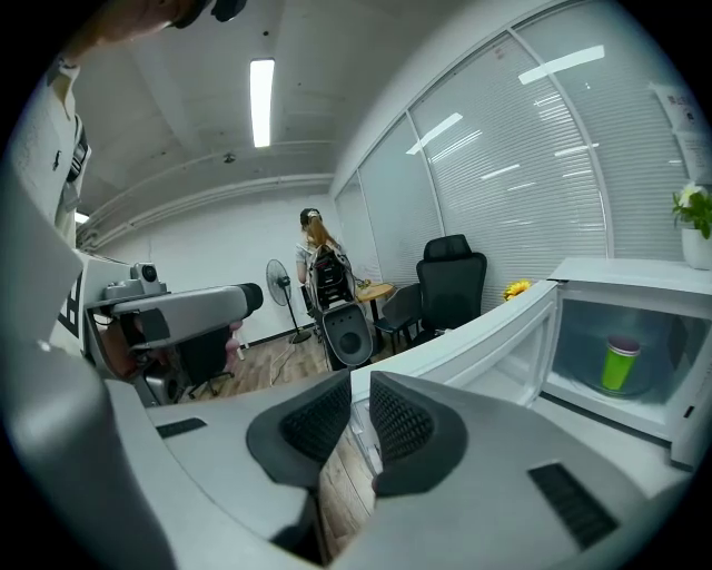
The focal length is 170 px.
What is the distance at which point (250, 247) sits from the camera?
2833 mm

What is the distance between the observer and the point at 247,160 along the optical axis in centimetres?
239.0

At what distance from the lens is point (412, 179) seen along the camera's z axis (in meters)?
1.41

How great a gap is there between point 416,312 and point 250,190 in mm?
3261

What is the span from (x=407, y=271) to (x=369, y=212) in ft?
3.33

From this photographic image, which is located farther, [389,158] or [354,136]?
[354,136]

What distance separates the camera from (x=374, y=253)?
94.40 inches

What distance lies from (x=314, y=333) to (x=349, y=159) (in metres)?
3.04

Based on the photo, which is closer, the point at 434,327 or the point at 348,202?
the point at 434,327

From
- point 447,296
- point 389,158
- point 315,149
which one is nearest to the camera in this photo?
point 447,296

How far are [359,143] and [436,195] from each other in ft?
4.92

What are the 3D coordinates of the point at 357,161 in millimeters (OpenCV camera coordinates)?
(4, -1795, 2062)

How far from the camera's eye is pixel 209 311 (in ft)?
0.26

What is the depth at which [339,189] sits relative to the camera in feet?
9.16

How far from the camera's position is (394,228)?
1.86m

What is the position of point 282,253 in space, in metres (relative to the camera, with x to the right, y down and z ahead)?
(-1.460, -0.673, 3.055)

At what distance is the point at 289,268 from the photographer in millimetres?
3128
